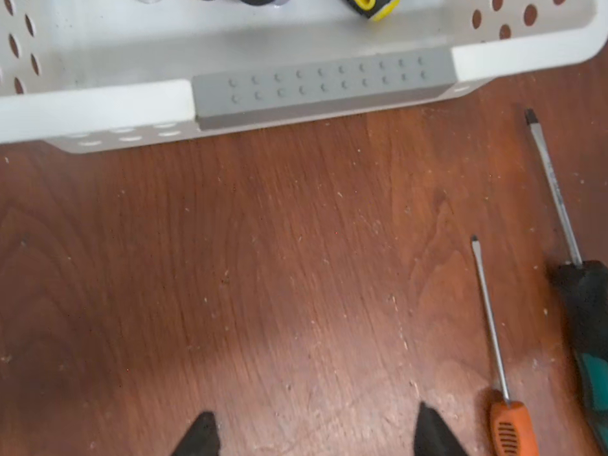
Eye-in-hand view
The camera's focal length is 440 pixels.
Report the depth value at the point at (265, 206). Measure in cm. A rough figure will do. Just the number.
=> 20
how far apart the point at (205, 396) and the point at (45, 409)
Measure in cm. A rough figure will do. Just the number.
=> 6
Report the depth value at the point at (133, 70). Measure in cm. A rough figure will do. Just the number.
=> 19
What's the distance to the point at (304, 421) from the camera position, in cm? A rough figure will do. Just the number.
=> 20
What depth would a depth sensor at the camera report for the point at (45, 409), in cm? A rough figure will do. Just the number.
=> 18
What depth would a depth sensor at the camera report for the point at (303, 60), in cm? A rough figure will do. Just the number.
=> 21
